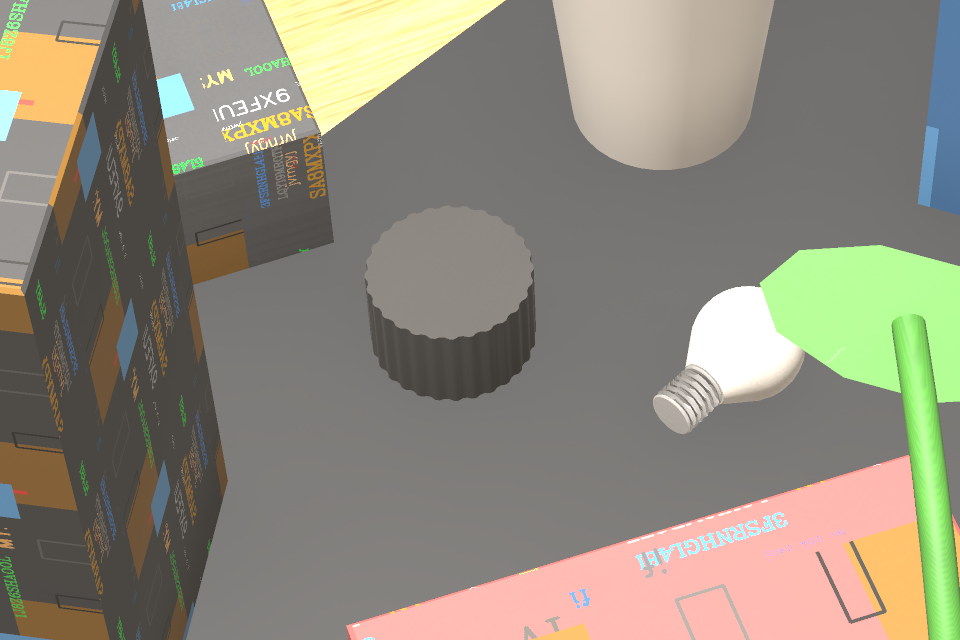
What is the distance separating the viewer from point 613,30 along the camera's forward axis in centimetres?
76.7

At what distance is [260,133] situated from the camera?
30.23 inches

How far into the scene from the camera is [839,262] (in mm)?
379

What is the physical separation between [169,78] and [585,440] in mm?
133

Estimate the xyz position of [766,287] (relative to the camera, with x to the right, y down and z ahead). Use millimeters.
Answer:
(34, -4, 379)

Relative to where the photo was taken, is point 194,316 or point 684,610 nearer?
point 684,610

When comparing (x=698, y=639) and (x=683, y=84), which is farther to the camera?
(x=683, y=84)

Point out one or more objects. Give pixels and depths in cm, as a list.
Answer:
- bulb (729,360): 75.0 cm

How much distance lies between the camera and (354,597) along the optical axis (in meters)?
0.74

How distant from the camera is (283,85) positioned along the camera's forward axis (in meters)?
0.78

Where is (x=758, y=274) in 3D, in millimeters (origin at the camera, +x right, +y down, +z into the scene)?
(68, -11, 792)

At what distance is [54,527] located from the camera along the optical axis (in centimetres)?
62.9

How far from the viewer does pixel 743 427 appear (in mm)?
765

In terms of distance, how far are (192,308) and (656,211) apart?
5.93 inches

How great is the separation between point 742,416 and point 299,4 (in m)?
0.18

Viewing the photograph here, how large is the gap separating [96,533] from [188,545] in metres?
0.09

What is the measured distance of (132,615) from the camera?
2.227ft
